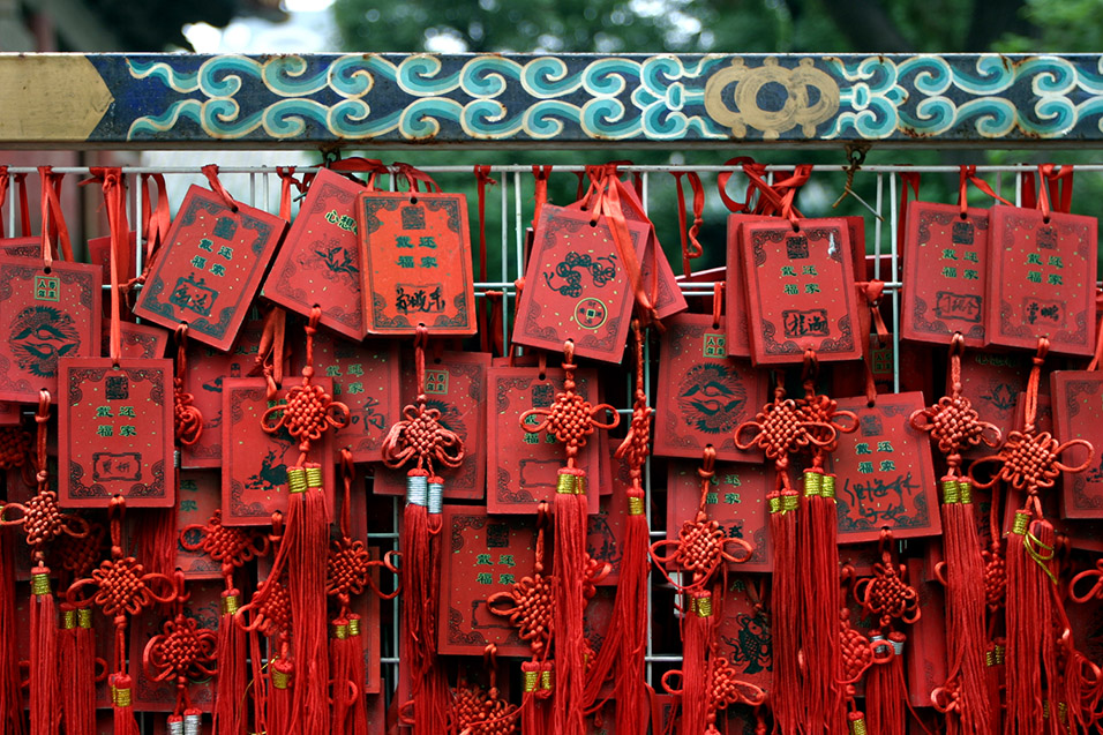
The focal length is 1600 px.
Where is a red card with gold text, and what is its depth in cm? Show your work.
Position in the image: (322, 257)
Edge pixels: (322, 325), (327, 169)
Apparent size = sqrt((327 - 322)^2 + (325 - 169)^2) = 156 px
True size: about 11.5 cm
Distance = focal length * true size / apparent size = 1600 * 11.5 / 156 = 117.9 cm
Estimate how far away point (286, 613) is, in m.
1.163
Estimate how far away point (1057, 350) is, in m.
1.171
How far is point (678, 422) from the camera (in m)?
1.179
